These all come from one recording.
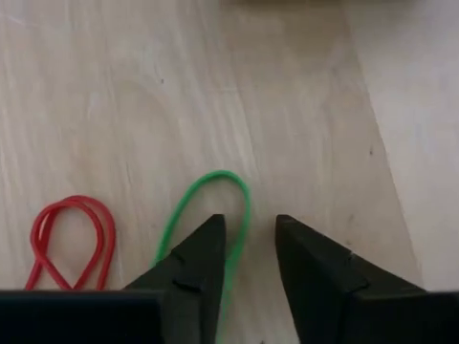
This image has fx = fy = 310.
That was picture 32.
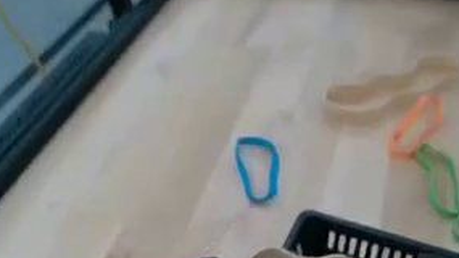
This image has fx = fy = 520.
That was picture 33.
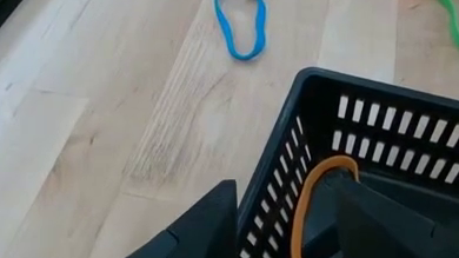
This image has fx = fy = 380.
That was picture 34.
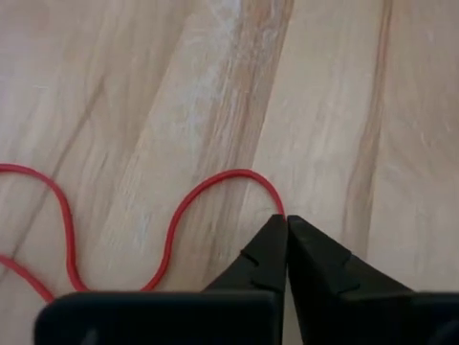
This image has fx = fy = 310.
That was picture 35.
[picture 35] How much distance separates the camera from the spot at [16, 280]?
3.9 inches.
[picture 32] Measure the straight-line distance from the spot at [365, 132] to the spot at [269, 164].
Approximately 1.4 inches.
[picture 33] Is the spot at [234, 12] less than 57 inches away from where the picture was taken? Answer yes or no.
Yes.
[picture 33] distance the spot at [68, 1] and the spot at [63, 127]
I'd say 91.3 inches.
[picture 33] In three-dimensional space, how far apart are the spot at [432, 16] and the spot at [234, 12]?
roughly 8.9 inches
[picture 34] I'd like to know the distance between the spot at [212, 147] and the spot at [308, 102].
~2.6 inches
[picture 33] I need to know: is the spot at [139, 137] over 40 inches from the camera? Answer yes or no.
No.
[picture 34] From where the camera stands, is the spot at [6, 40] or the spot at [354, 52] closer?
The spot at [354, 52], by the look of it.
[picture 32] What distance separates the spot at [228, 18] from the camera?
It's roughly 4.4 inches from the lens.
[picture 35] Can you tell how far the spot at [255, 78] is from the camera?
Roughly 4.7 inches from the viewpoint.
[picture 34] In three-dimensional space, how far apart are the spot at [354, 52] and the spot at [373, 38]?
~0.7 inches
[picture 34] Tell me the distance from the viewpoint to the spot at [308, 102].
The depth is 6.4 inches.
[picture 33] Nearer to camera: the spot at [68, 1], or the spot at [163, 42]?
The spot at [163, 42] is in front.
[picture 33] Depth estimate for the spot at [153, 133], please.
Close to 18.3 inches.
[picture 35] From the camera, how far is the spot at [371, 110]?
Roughly 4.5 inches.
